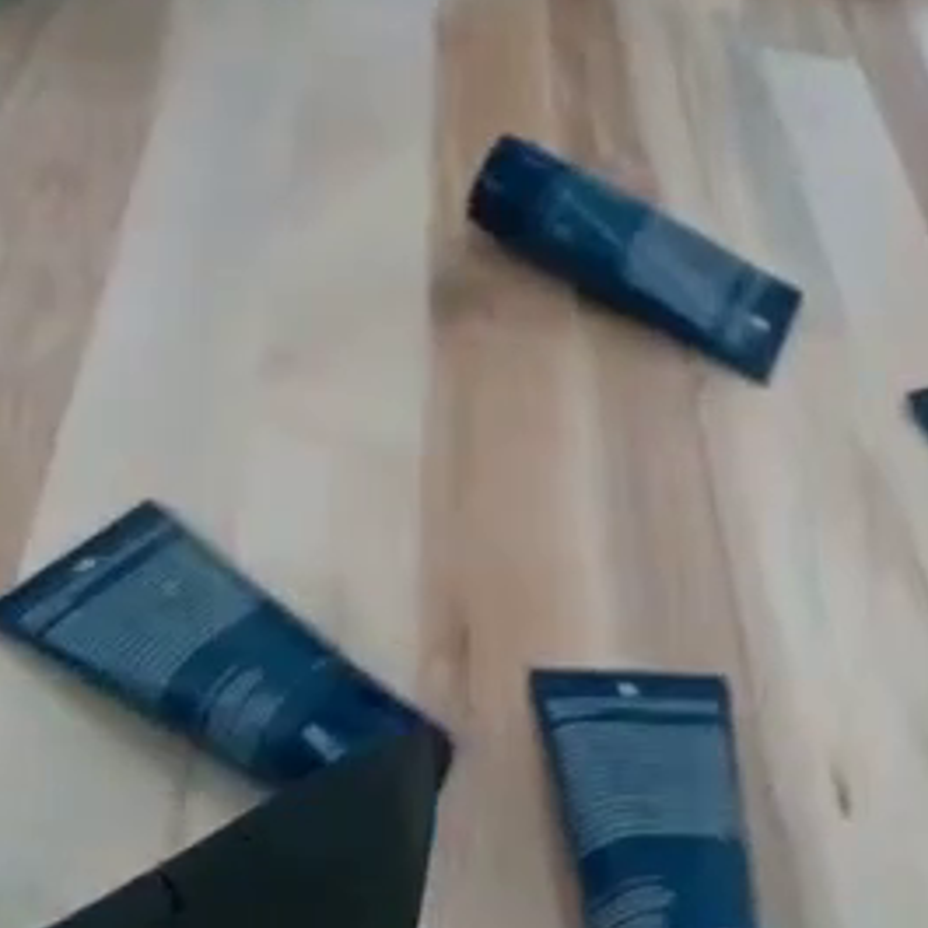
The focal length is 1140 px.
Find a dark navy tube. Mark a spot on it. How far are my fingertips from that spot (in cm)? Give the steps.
Where the fingertips would meet: at (717, 781), depth ≈ 10.9 cm
Dark navy tube: at (632, 726), depth ≈ 24.3 cm
Ahead = object depth - fingertip depth = 24.3 - 10.9 = 13.4 cm
Right of the fingertips ≈ -0.5 cm
Down from the fingertips ≈ 1.1 cm
Straight-line distance = √(ahead² + right² + down²) = √(13.4² + (-0.5)² + 1.1²) = 13.5 cm
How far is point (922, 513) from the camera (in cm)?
31.6
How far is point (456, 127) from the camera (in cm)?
39.3
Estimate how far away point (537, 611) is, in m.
0.271
